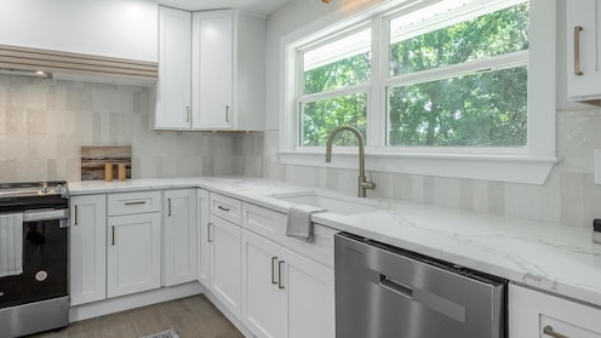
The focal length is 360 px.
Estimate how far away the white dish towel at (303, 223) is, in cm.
162.6
